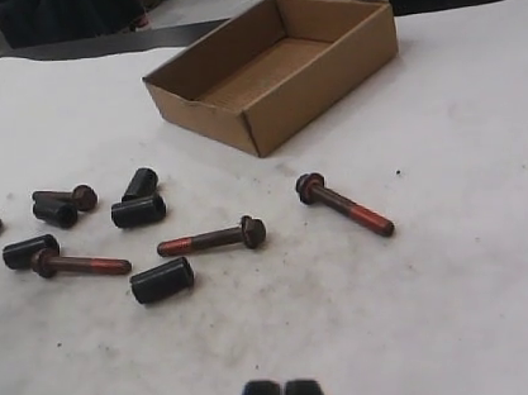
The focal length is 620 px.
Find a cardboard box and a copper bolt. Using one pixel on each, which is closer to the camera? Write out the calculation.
Cardboard box: at (275, 65), depth ≈ 55.1 cm
Copper bolt: at (81, 196), depth ≈ 45.6 cm
Depths: 45.6 < 55.1
Closer: copper bolt
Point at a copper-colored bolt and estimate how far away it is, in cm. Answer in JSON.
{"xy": [47, 263], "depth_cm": 41.4}
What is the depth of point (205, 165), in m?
0.458
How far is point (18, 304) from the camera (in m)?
0.401
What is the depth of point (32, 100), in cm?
65.5
